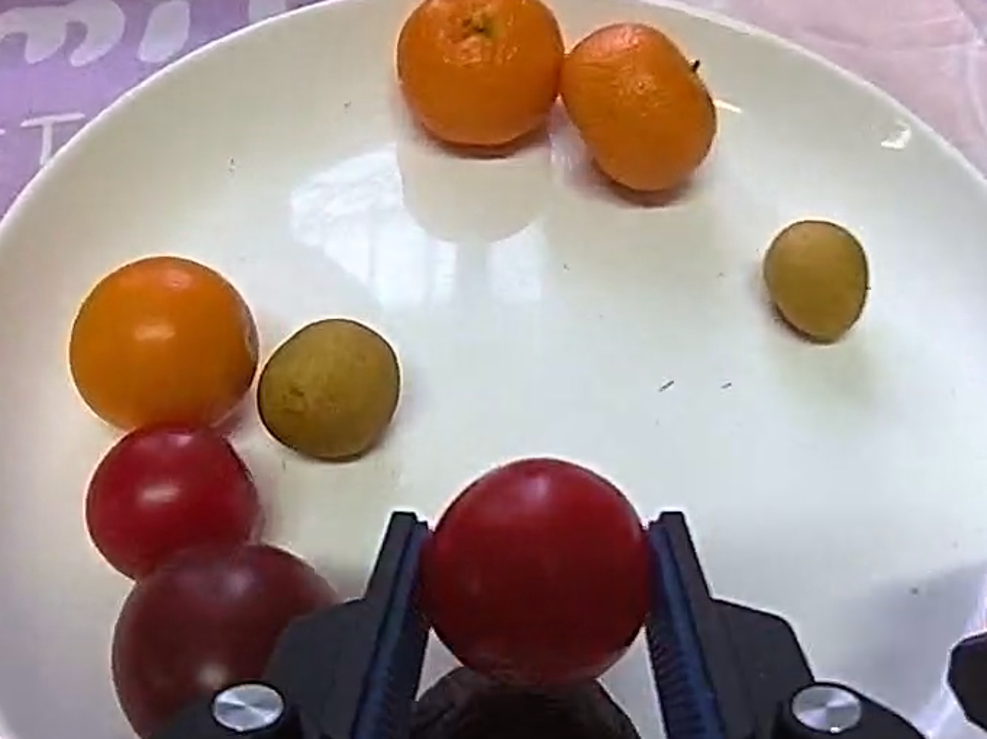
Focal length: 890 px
The answer for where the orange tomato at 164,344 is vertically in the image relative to the white plate at 908,470 is up.
toward the red tomato at 536,568, the camera-relative depth direction for the white plate at 908,470: closer
If the white plate at 908,470 were picked up and set down at the red tomato at 536,568, it would have traveled across the image to the left.
direction to move the orange tomato at 164,344 to reach the red tomato at 536,568, left or right: right
the on-screen vertical direction for getting the red tomato at 536,568 to the orange tomato at 164,344 is up
toward the red tomato at 536,568, the camera-relative depth direction for the orange tomato at 164,344: closer
